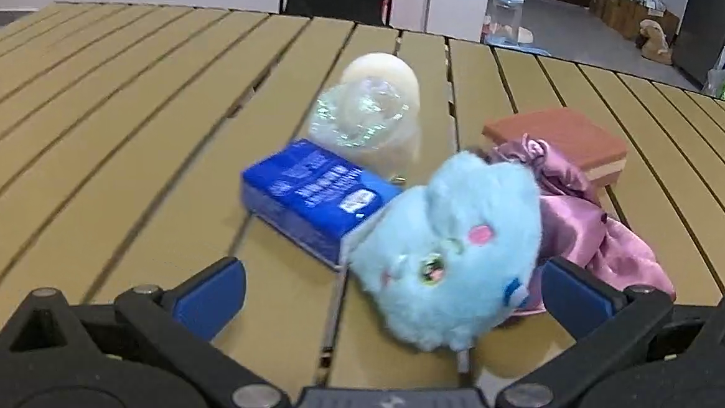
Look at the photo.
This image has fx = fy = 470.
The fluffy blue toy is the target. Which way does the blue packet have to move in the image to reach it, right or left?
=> right
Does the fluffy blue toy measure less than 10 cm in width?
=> yes
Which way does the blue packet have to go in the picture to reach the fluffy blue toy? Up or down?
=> down
